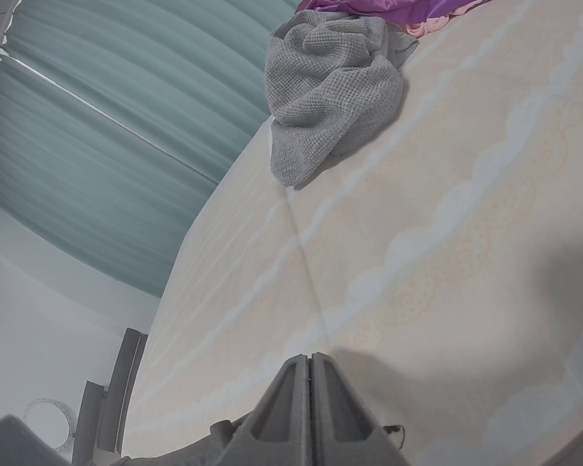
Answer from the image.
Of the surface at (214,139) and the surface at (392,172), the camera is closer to the surface at (392,172).
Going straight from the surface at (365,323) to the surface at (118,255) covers 2513 mm.
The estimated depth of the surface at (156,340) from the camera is 528 mm.
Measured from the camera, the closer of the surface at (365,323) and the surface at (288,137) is the surface at (365,323).
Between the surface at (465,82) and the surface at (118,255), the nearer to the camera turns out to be the surface at (465,82).
